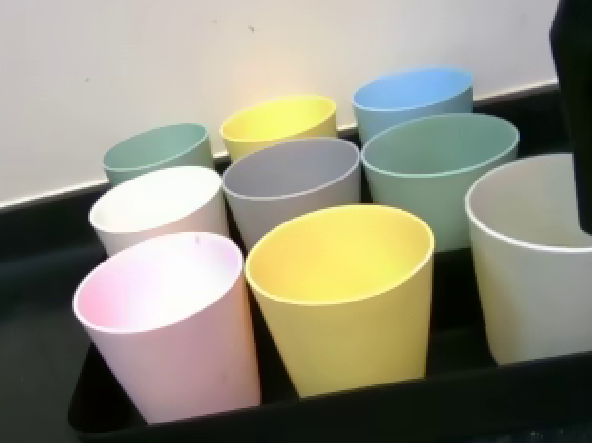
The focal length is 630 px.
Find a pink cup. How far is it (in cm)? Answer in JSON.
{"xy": [170, 322], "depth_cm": 24.2}
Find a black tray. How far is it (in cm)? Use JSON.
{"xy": [372, 420], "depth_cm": 26.0}
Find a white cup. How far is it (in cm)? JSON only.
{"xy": [565, 260], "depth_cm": 23.4}
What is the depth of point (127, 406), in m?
0.33
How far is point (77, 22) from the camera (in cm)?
44.0
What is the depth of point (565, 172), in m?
0.28
